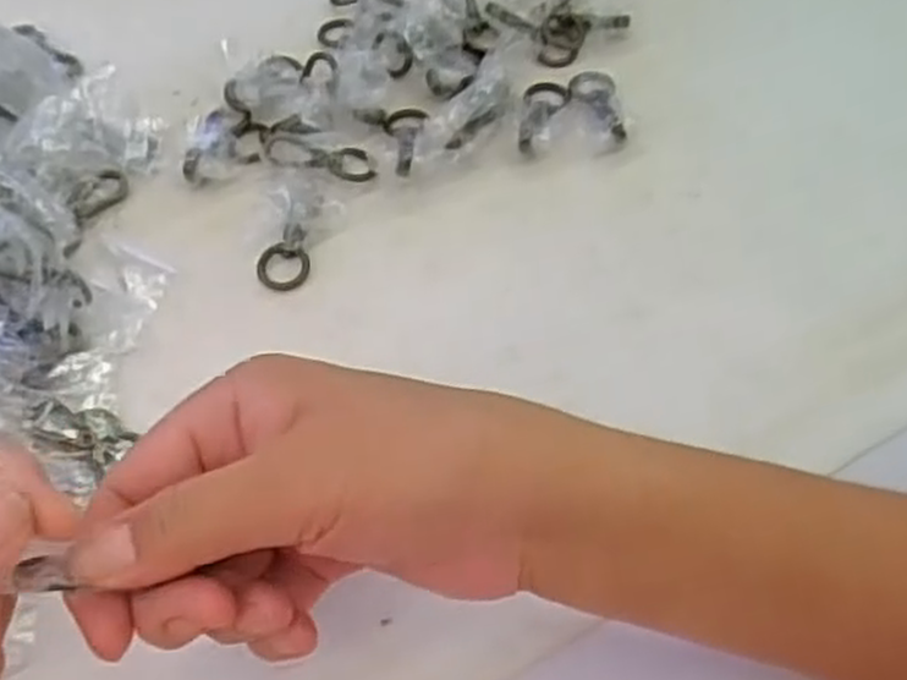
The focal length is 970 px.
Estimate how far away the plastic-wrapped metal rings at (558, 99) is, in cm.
45.4
